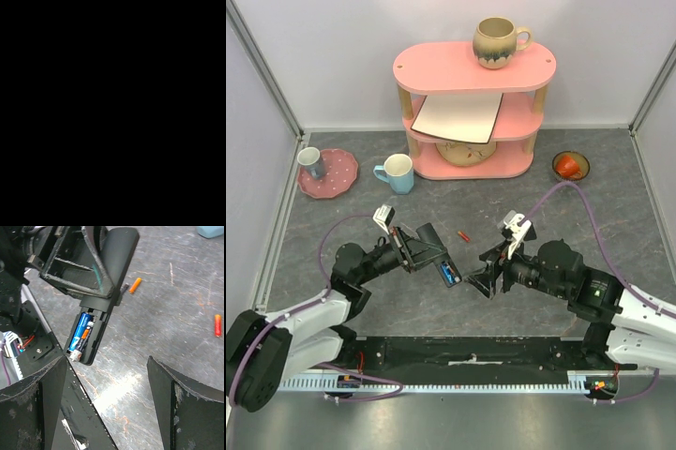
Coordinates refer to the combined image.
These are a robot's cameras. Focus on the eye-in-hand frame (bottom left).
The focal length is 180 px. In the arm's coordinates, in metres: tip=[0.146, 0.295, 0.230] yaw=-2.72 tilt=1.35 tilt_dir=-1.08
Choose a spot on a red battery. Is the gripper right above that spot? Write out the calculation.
Red battery: pixel (217, 325)
Spot straight below the gripper: (145, 397)
Offset right in the image: about 0.147 m
Offset up in the image: about 0.118 m
Image right, in the arm's axes = (cos(yaw), sin(yaw)) = (cos(-2.72), sin(-2.72)) = (-0.912, -0.409)
Image up, in the arm's axes = (-sin(yaw), cos(yaw)) = (0.409, -0.912)
Move = offset right * image right + offset up * image up = 0.147 * (-0.912, -0.409) + 0.118 * (0.409, -0.912) = (-0.086, -0.168) m
Target = tip + move = (0.146, 0.295) + (-0.086, -0.168) = (0.060, 0.127) m
Distance to move = sqrt((-0.086)^2 + (-0.168)^2) = 0.189 m
Lined up (within 0.02 m)? 0.189 >= 0.02, so no
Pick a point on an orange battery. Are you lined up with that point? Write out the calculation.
Orange battery: pixel (135, 285)
Spot straight below the gripper: (145, 397)
Offset right in the image: about 0.005 m (as if seen from straight overhead; perspective puts the point's pixel left of the landing spot)
Offset up in the image: about 0.255 m
Image right, in the arm's axes = (cos(yaw), sin(yaw)) = (cos(-2.72), sin(-2.72)) = (-0.912, -0.409)
Image up, in the arm's axes = (-sin(yaw), cos(yaw)) = (0.409, -0.912)
Move = offset right * image right + offset up * image up = 0.005 * (-0.912, -0.409) + 0.255 * (0.409, -0.912) = (0.100, -0.235) m
Target = tip + move = (0.146, 0.295) + (0.100, -0.235) = (0.246, 0.060) m
Distance to move = sqrt(0.100^2 + (-0.235)^2) = 0.255 m
Lined up (within 0.02 m)? 0.255 >= 0.02, so no
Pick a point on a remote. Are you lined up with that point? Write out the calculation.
Remote: pixel (108, 268)
Spot straight below the gripper: (145, 397)
Offset right in the image: about 0.005 m (as if seen from straight overhead; perspective puts the point's pixel left of the landing spot)
Offset up in the image: about 0.097 m
Image right, in the arm's axes = (cos(yaw), sin(yaw)) = (cos(-2.72), sin(-2.72)) = (-0.912, -0.409)
Image up, in the arm's axes = (-sin(yaw), cos(yaw)) = (0.409, -0.912)
Move = offset right * image right + offset up * image up = 0.005 * (-0.912, -0.409) + 0.097 * (0.409, -0.912) = (0.035, -0.091) m
Target = tip + move = (0.146, 0.295) + (0.035, -0.091) = (0.181, 0.204) m
Distance to move = sqrt(0.035^2 + (-0.091)^2) = 0.097 m
Lined up (within 0.02 m)? 0.097 >= 0.02, so no
